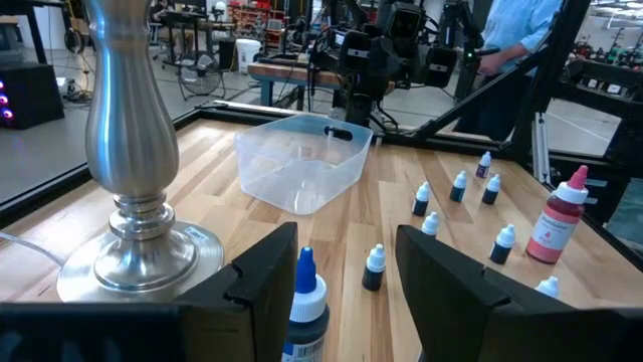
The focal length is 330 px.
<question>A pointer held at the bottle at pixel x=559, y=219 should indicate the white cap at pixel x=376, y=260. Which way in the image does it aim horizontally, left or right?</question>
<answer>left</answer>
<question>If a robot used the bottle at pixel x=559, y=219's position as its estimate of where the white cap at pixel x=376, y=260 is, which way would that estimate be off in the image, right or left?</question>
<answer>right</answer>
